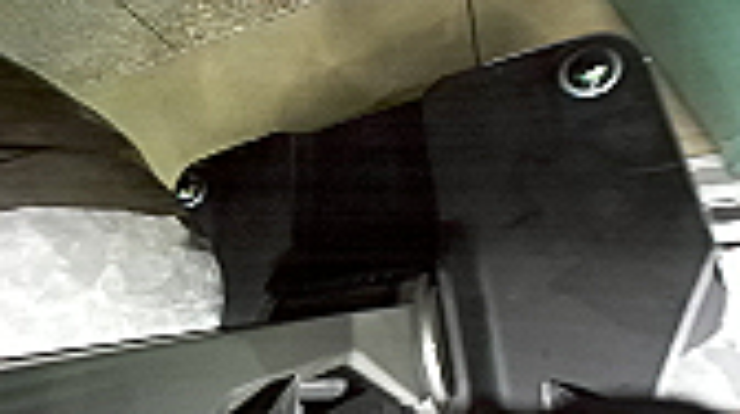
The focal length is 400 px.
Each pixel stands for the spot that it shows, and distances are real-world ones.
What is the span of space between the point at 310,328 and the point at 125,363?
115 mm

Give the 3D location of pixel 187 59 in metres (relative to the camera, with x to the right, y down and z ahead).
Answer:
(-0.429, -0.350, 0.940)

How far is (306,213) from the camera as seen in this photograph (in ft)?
1.741

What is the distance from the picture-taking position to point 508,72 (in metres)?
0.445

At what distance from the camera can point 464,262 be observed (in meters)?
0.416

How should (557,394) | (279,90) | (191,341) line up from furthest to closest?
(279,90) > (191,341) > (557,394)

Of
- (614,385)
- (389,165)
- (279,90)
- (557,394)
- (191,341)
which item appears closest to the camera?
(557,394)

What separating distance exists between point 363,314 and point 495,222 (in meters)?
0.196

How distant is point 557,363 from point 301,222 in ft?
1.093

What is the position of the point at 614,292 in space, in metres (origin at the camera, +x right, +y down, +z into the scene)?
(0.227, 0.080, 0.367)

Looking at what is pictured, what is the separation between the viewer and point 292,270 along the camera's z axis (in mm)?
514

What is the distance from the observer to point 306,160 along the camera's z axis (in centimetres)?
55.8

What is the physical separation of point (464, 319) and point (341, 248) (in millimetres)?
170

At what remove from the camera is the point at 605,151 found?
1.291ft

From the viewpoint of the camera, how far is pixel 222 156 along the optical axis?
613 millimetres

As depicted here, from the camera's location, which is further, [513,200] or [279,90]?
[279,90]

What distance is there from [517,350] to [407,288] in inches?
5.03

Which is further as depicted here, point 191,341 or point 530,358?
point 530,358

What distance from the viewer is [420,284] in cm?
37.0

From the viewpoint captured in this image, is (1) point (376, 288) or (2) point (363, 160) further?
(2) point (363, 160)

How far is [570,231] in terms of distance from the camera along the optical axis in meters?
0.390

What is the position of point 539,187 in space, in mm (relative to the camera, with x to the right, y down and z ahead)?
(176, -20, 409)

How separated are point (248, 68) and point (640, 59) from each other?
2.494ft
